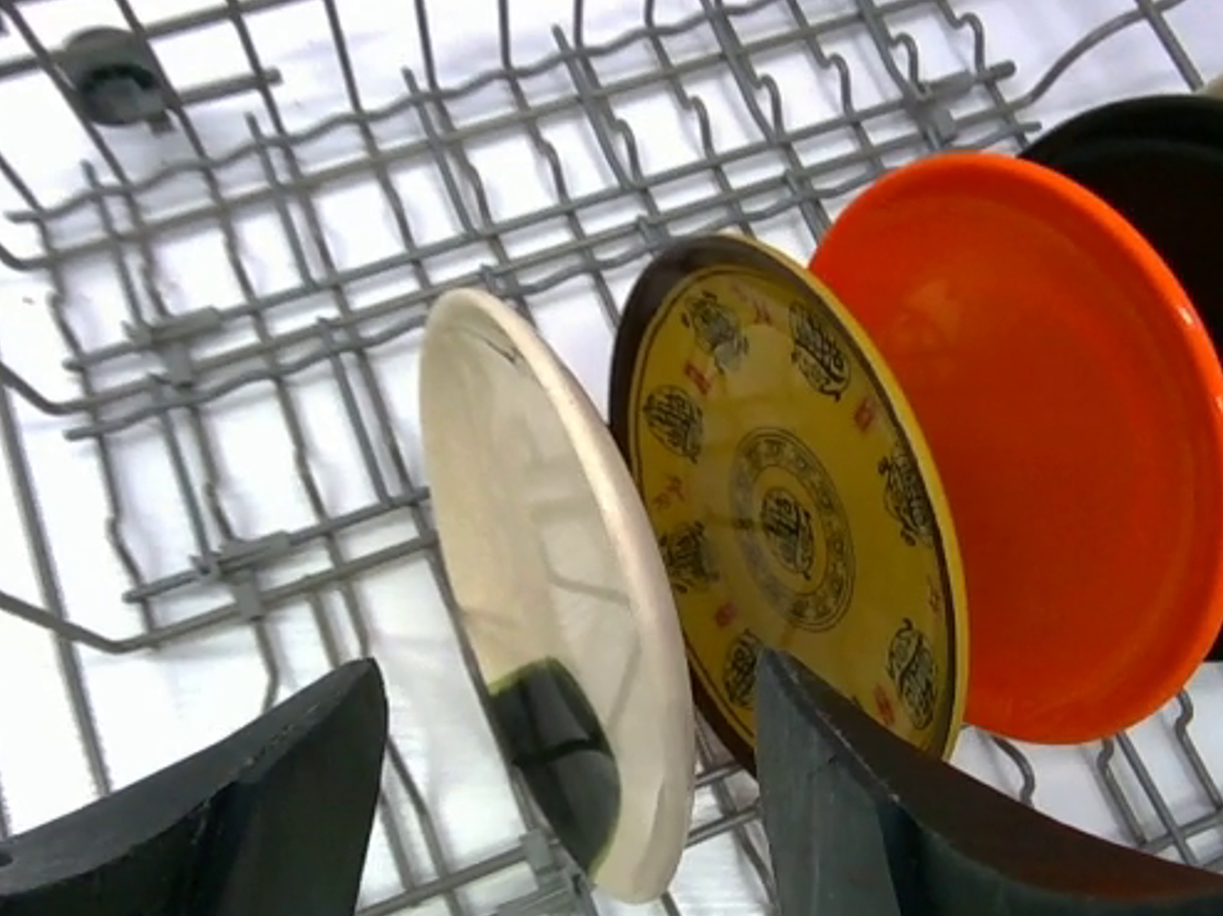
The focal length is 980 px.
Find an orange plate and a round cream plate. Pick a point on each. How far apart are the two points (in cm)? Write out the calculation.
Orange plate: pixel (1048, 348), depth: about 22.6 cm
Round cream plate: pixel (517, 582), depth: about 26.2 cm
Gap across the image: about 13.8 cm
Depth gap = 26.2 - 22.6 = 3.6 cm
Total distance = sqrt(gap across the image^2 + depth gap^2) = sqrt(13.8^2 + 3.6^2) = 14.3 cm
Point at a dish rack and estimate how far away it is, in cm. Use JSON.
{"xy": [160, 242], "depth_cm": 33.6}
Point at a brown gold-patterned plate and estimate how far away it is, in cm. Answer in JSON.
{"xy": [765, 428], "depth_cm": 24.9}
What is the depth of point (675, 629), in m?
0.177
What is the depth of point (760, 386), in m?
0.247
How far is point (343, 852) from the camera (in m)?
0.124
